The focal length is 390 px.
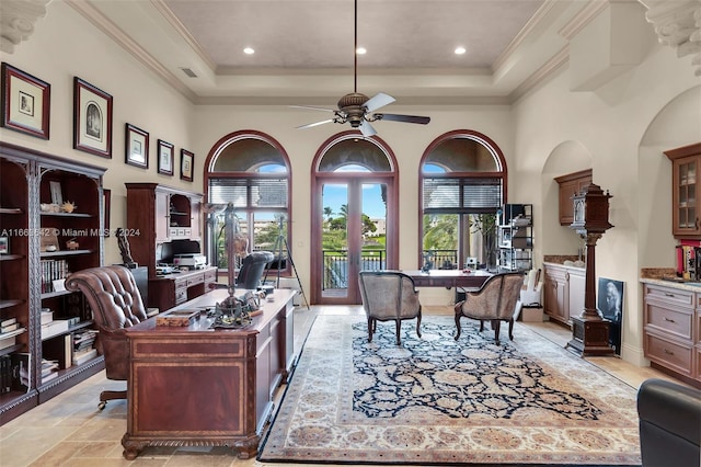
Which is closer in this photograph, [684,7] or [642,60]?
[684,7]

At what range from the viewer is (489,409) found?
124 inches

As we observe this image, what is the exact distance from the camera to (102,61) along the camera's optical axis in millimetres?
4660

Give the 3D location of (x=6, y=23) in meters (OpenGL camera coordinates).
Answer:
(-1.88, 1.15, -2.14)

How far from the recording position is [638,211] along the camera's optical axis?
424cm

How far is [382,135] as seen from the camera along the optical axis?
7.45m

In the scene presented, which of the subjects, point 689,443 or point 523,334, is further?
point 523,334

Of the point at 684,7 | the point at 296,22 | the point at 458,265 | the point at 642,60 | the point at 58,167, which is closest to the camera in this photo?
the point at 684,7

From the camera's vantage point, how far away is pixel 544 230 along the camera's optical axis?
6312mm

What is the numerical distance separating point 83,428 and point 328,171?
18.5ft

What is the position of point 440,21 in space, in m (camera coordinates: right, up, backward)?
(1.18, 2.77, -5.11)

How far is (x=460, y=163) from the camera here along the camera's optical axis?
772 cm

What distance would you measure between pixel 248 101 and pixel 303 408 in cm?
598

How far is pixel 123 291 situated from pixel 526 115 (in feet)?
21.8

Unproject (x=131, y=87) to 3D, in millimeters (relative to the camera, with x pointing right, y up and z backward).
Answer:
(-2967, 1985, -5316)

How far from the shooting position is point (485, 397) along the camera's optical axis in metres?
3.38

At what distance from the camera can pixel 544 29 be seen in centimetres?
502

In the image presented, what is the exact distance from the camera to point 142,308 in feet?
11.8

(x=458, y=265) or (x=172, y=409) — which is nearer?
(x=172, y=409)

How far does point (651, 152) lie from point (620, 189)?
482 mm

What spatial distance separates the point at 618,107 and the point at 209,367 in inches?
198

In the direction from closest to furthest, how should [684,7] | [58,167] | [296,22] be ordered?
[684,7] → [58,167] → [296,22]

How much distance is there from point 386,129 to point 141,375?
610 centimetres
